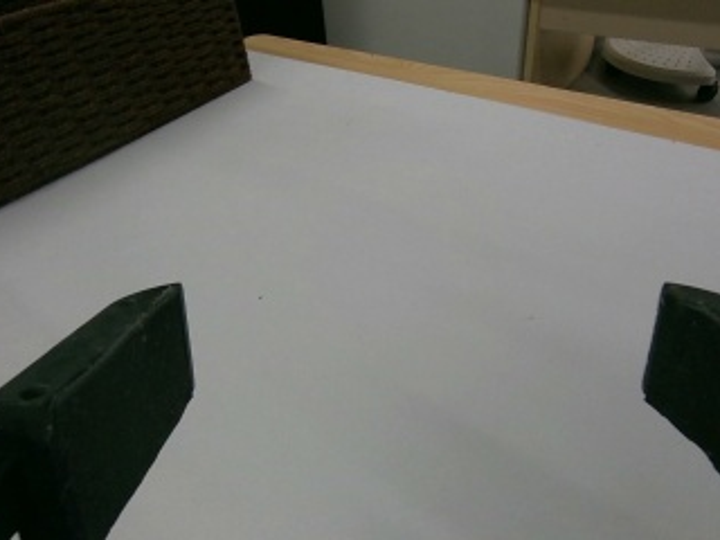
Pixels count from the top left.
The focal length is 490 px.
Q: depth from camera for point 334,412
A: It's about 233 millimeters away.
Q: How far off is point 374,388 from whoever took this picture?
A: Approximately 240 millimeters.
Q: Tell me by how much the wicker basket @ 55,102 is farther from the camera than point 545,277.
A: 127 millimeters.
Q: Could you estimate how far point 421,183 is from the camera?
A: Roughly 363 millimeters from the viewpoint.
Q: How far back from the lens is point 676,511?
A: The depth is 183 millimeters.
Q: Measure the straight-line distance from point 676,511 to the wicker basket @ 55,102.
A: Approximately 491 millimeters.
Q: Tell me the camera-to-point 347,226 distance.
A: That's 337 millimeters.
